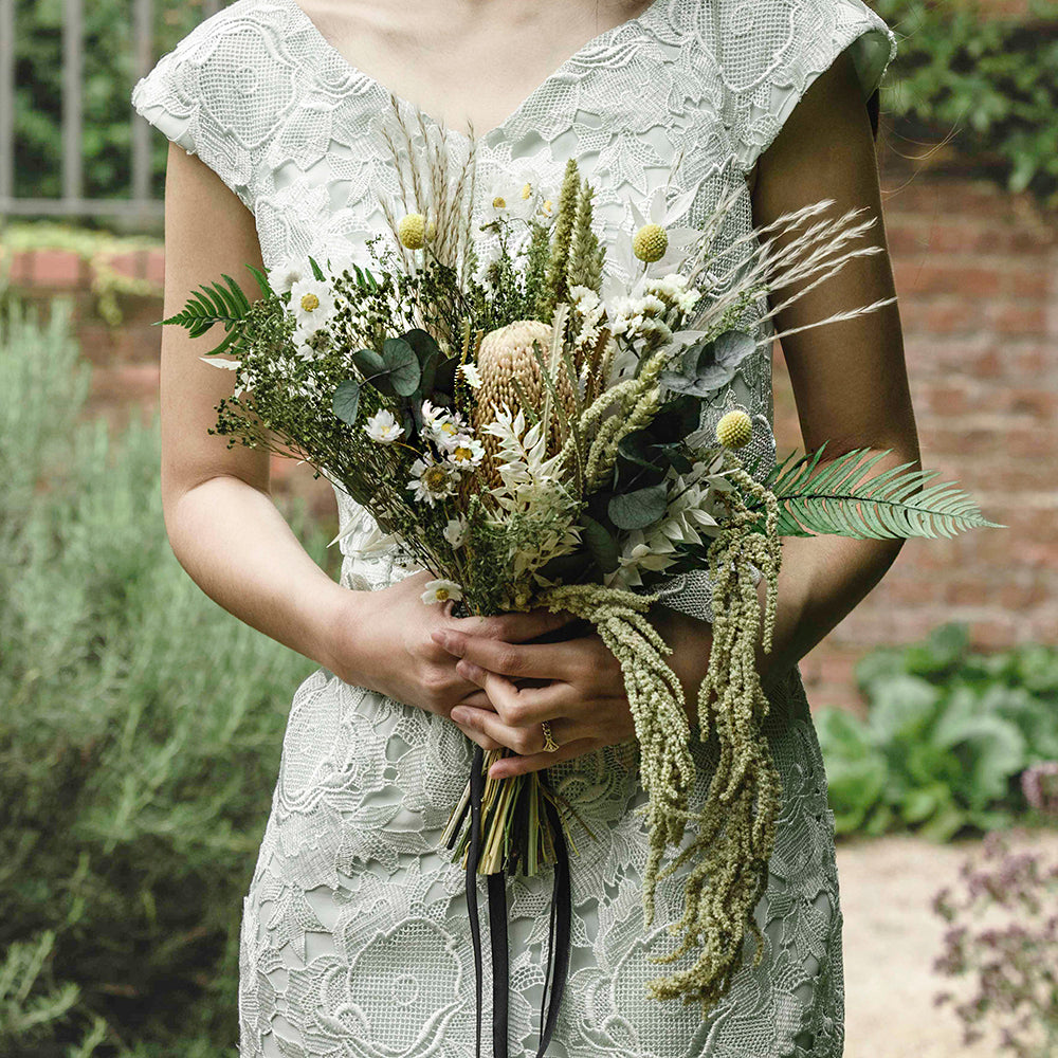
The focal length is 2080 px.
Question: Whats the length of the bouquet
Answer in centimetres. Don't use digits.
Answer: Fifty-four centimetres.

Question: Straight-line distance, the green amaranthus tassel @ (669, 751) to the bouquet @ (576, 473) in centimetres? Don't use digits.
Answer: Seventeen centimetres.

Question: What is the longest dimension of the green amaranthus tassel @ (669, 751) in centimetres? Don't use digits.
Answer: Thirty-four centimetres.

